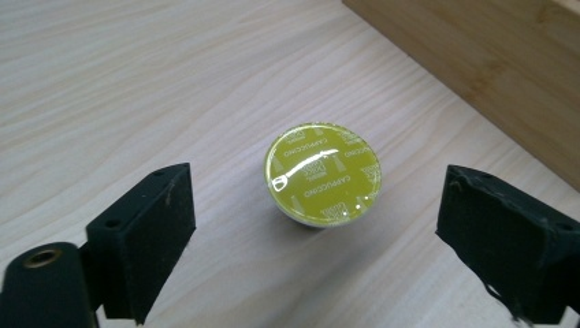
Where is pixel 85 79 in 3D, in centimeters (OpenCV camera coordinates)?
(-14.1, -5.8, 20.3)

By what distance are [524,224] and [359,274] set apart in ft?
0.285

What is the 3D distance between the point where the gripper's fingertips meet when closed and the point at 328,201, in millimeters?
18

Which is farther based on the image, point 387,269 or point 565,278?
point 387,269

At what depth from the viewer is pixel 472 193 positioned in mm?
80

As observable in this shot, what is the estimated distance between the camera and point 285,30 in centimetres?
23.9

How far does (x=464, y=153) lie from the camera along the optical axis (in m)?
0.181

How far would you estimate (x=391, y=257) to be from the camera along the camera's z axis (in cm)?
14.6

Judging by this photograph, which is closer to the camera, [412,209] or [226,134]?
[412,209]

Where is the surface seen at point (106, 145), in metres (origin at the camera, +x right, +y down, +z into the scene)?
(-0.109, -0.011, 0.176)

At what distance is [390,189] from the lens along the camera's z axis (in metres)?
0.166

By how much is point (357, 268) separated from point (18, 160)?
197 mm

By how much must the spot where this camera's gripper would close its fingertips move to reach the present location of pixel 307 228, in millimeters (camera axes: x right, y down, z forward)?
(-1, 27, 40)

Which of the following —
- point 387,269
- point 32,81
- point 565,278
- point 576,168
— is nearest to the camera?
point 565,278

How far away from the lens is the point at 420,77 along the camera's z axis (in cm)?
21.5

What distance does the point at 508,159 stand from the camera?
180 mm

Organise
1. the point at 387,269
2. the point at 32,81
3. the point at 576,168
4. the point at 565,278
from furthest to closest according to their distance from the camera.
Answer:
the point at 32,81 > the point at 576,168 > the point at 387,269 > the point at 565,278

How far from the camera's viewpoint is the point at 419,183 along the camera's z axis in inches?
6.64

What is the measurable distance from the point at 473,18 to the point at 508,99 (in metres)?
0.053

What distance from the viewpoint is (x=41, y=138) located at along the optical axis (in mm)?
176

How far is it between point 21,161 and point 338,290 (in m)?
0.188

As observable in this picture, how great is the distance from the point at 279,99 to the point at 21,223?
157 mm

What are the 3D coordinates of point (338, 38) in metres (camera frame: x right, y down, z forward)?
(0.040, -0.099, 0.236)

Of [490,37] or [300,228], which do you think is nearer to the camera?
[300,228]

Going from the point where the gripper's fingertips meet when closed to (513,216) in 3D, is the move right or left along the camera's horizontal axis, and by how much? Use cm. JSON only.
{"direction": "right", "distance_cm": 4.2}

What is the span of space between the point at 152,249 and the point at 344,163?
8.8 cm

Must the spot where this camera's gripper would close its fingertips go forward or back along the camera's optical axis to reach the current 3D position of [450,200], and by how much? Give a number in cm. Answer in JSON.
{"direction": "back", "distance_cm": 2.4}
